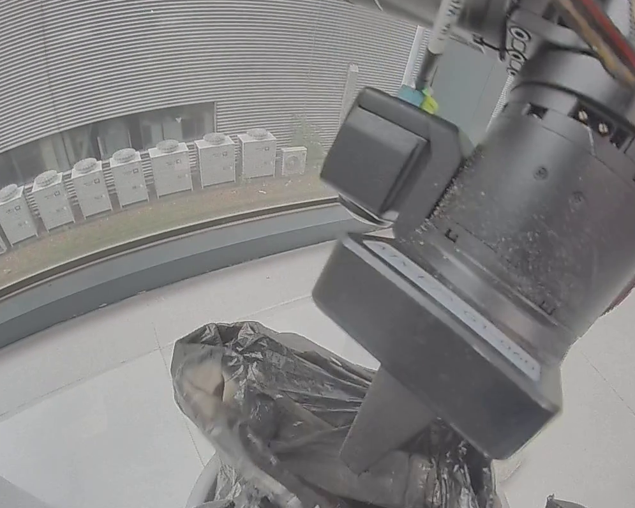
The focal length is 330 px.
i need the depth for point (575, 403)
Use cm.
It's about 47.9 cm away.

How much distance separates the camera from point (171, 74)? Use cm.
Around 49.5 cm.

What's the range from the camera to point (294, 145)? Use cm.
The depth is 67.5 cm.

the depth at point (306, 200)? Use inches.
That's 30.1 in.

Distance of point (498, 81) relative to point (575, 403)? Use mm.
It comes to 665 mm.

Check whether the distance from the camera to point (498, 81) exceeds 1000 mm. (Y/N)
N

